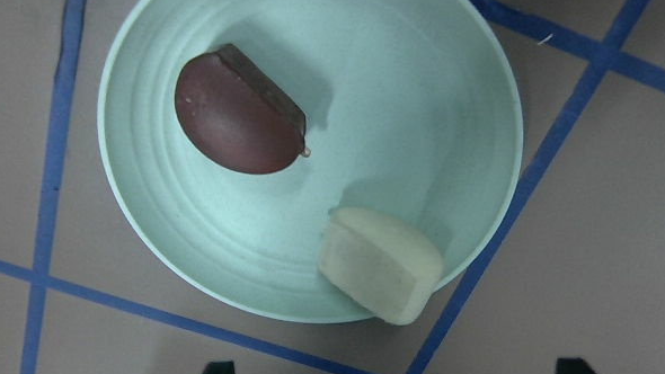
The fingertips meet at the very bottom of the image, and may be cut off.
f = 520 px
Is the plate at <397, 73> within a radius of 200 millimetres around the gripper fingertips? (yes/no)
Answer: Yes
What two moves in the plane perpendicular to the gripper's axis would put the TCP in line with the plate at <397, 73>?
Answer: Right by 10 millimetres, up by 101 millimetres
